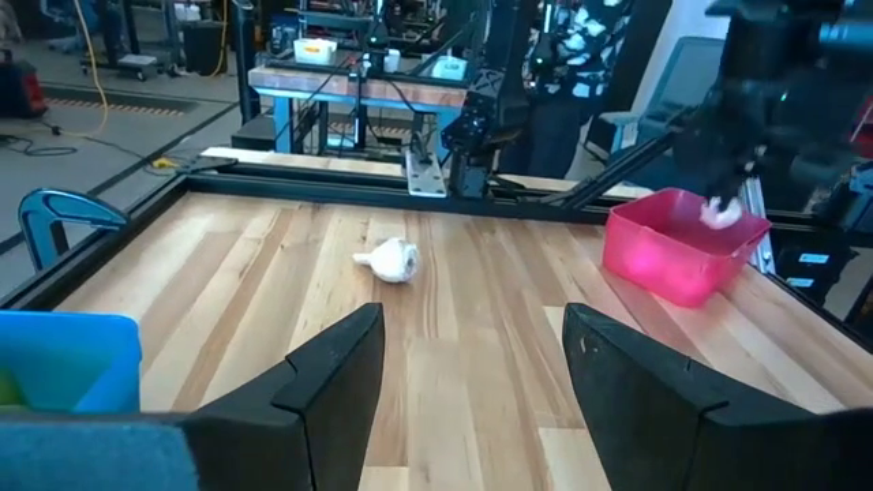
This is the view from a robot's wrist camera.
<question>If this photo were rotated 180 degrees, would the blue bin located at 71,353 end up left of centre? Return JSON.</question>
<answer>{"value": "no"}</answer>
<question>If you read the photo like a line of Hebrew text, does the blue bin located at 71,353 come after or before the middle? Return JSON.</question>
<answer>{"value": "after"}</answer>
